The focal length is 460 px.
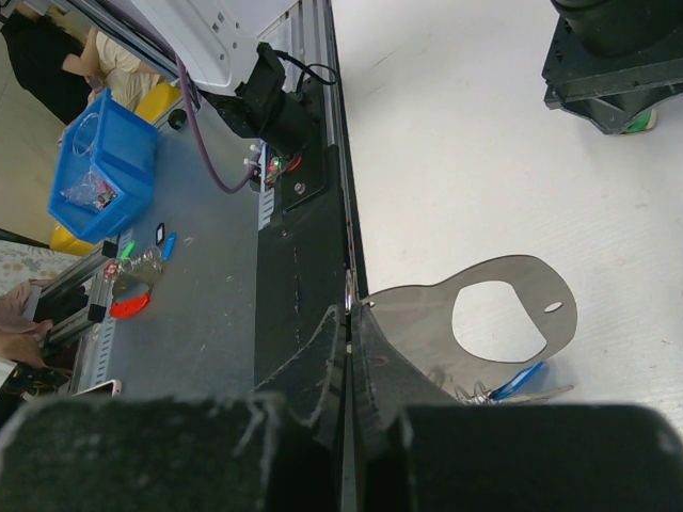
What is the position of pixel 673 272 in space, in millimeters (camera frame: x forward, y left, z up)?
(280, -208, -10)

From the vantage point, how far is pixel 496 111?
41.6cm

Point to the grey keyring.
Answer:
[411,331]

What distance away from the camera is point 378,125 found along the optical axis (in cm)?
51.2

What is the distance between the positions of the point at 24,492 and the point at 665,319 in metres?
0.328

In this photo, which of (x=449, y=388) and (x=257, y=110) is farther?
(x=257, y=110)

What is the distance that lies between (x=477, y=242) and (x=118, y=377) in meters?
0.549

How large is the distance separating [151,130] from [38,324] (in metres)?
0.424

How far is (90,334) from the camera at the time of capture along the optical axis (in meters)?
0.771

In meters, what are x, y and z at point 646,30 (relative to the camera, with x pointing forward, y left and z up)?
(0.214, -0.145, 0.107)

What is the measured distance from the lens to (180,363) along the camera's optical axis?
22.81 inches

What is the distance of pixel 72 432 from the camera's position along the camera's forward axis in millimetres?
32

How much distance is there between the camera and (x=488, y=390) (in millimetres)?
320

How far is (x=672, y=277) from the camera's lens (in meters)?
0.279

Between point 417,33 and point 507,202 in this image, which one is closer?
point 507,202

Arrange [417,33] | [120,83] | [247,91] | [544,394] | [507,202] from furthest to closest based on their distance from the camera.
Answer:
[120,83] → [417,33] → [247,91] → [507,202] → [544,394]

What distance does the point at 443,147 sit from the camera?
44.0 cm

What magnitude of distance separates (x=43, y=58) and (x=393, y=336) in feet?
8.574
